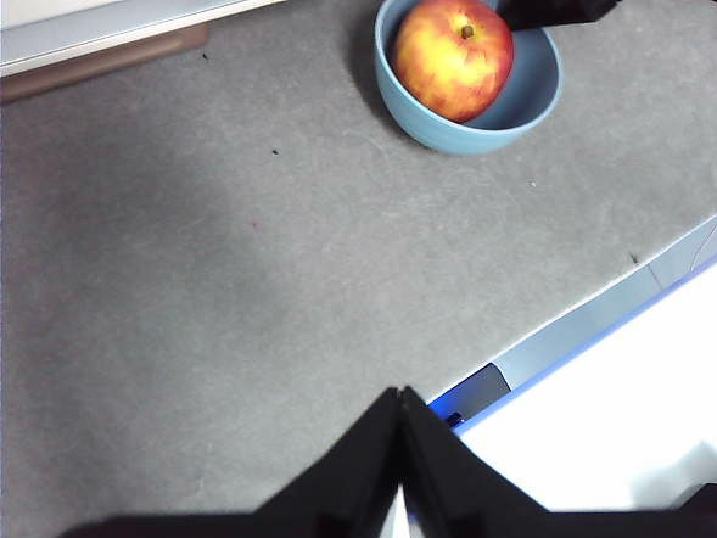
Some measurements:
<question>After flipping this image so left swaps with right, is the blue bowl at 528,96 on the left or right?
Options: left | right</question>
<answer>left</answer>
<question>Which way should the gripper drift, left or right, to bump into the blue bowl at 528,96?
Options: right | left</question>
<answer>right</answer>
